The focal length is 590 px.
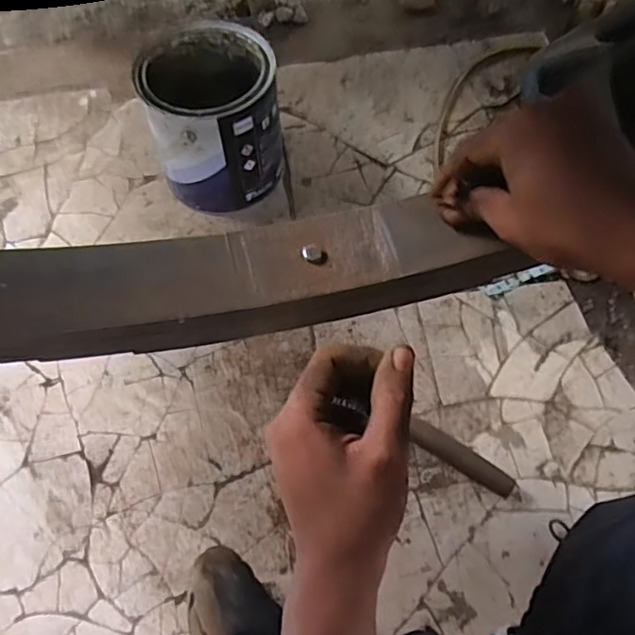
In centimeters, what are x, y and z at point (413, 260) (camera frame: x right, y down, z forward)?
(6.3, -3.7, 38.3)

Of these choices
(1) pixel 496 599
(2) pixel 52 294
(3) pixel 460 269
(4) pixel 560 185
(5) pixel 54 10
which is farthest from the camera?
(5) pixel 54 10

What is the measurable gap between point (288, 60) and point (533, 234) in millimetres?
610

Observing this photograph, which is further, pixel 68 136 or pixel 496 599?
pixel 68 136

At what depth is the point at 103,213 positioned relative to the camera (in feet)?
2.276

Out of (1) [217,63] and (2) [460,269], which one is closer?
(2) [460,269]

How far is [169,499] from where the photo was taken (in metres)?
0.552

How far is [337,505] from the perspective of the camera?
0.291 metres

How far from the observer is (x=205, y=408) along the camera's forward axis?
1.947 ft

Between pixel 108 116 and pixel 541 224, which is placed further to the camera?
pixel 108 116

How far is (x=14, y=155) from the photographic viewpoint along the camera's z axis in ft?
2.393

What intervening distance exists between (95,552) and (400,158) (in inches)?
21.51

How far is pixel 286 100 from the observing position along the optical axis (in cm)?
76.9

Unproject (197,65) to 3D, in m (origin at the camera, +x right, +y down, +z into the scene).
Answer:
(-0.140, -0.293, 0.681)

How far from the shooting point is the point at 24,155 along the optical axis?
730mm

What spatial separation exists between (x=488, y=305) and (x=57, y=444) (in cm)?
46.8

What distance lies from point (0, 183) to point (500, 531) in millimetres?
680

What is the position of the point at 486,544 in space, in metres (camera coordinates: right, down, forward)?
(0.151, 0.203, 0.525)

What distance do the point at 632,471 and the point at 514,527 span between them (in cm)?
13.2

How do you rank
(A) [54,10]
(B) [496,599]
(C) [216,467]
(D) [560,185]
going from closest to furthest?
(D) [560,185], (B) [496,599], (C) [216,467], (A) [54,10]

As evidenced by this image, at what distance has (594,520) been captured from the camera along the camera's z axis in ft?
1.438

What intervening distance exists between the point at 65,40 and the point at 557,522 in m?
0.848

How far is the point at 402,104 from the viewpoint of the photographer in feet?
2.497
